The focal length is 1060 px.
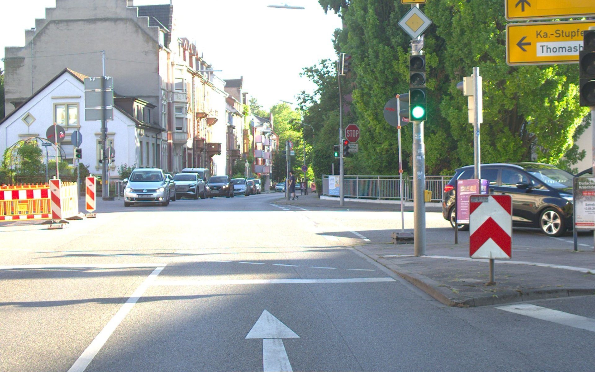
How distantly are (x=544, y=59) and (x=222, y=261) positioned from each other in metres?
6.41

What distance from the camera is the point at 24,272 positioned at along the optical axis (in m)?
16.4

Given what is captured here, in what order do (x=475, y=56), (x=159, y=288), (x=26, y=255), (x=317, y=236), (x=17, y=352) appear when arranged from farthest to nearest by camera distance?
(x=475, y=56) → (x=317, y=236) → (x=26, y=255) → (x=159, y=288) → (x=17, y=352)

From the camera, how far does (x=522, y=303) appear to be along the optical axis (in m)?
12.1

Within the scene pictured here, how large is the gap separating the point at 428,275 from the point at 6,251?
9.31 m

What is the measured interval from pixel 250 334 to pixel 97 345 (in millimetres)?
1453

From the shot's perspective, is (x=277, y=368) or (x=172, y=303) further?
(x=172, y=303)

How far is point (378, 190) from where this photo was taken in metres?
54.6

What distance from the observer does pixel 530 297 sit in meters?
12.1

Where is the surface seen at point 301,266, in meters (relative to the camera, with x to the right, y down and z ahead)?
(0.09, 1.36, 17.19)

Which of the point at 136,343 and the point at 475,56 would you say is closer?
the point at 136,343

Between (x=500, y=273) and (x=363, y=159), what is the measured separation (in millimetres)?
40959

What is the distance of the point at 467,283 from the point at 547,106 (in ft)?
97.0

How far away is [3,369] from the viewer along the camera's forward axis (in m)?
8.43

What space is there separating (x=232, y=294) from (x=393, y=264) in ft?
15.1

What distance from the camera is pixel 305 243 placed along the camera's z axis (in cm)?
2225

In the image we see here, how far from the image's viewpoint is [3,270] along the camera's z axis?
1679cm

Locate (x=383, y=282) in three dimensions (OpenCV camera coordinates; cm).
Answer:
(120, 137, 1451)

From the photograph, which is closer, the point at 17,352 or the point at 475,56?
the point at 17,352

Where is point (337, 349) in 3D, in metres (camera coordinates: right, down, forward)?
(0.36, 1.44, 9.25)

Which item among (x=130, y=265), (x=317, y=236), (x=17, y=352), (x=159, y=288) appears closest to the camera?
(x=17, y=352)

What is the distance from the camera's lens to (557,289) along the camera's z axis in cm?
1291

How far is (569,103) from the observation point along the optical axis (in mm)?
41466
